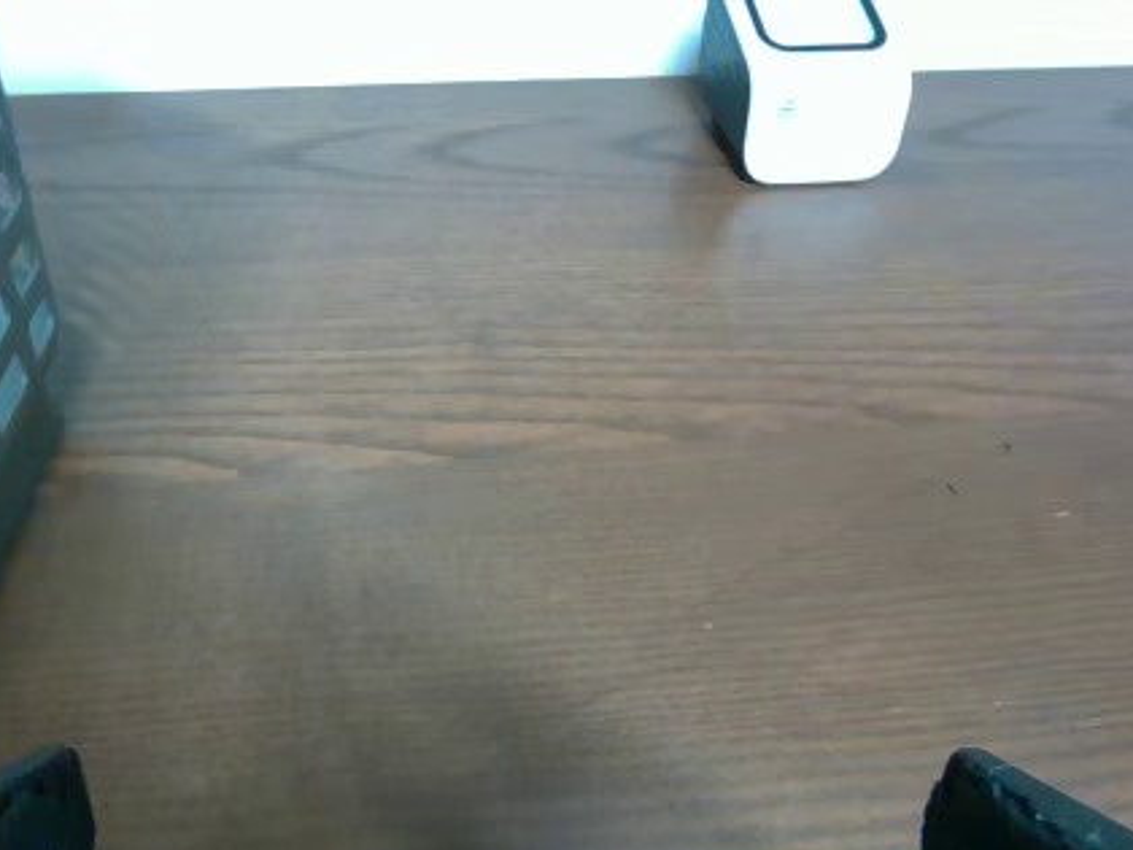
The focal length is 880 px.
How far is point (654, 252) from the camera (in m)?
0.420
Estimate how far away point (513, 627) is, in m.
0.269
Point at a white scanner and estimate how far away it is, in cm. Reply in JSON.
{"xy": [805, 71], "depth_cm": 42.9}
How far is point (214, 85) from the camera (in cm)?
54.0
